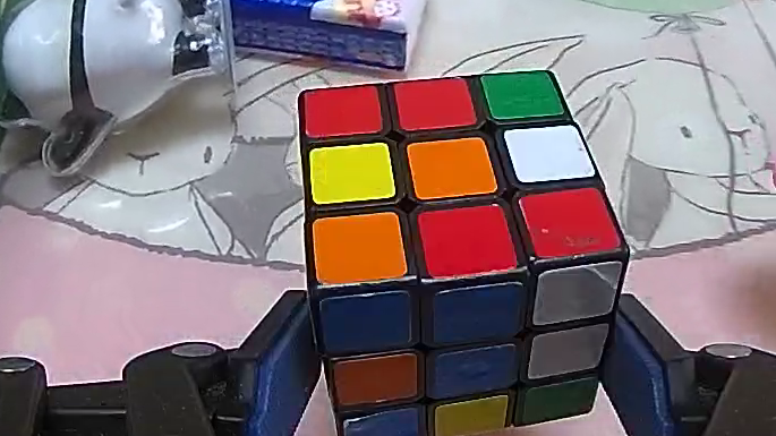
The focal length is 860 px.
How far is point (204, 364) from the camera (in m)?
0.106
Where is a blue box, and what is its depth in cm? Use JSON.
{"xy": [347, 1], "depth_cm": 29.2}
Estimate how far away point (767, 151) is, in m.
0.286
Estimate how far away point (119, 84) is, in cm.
23.6
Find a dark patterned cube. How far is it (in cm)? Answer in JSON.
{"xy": [466, 251], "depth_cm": 12.6}
